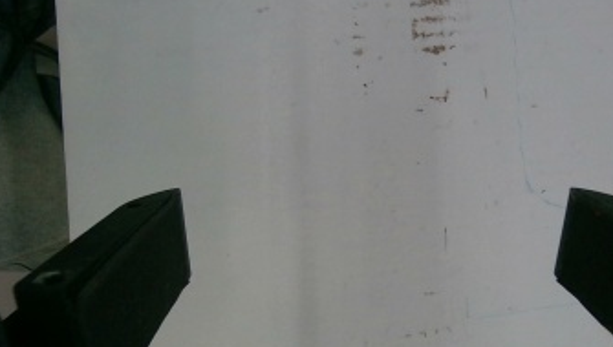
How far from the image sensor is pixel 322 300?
26.1cm

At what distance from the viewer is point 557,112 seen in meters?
0.280

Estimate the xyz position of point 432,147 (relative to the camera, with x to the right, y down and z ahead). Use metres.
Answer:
(0.088, -0.018, 0.270)

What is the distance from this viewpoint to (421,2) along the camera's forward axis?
271 mm

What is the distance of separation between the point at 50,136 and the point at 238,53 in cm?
19.5

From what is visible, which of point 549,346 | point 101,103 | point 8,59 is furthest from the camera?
point 8,59

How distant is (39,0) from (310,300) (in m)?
0.398

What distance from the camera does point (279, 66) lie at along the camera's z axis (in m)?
0.262

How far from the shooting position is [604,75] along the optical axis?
284mm

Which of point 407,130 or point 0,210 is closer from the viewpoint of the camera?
point 407,130

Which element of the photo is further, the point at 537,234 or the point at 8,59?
the point at 8,59

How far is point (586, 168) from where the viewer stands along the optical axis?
11.08 inches

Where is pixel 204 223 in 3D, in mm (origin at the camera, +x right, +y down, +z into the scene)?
(-64, 32, 256)

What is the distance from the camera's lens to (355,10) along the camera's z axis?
0.267 meters

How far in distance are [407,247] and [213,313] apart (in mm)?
134

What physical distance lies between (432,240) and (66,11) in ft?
0.895

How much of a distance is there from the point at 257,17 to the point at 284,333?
206mm

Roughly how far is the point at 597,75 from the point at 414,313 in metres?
0.225

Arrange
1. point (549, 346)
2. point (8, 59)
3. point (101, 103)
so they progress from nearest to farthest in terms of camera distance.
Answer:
point (101, 103) → point (549, 346) → point (8, 59)

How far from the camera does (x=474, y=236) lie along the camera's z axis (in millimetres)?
271

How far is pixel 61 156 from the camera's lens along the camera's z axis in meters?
0.343

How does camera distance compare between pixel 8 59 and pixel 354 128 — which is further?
pixel 8 59

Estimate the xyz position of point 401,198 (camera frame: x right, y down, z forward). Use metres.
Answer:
(0.065, 0.017, 0.268)
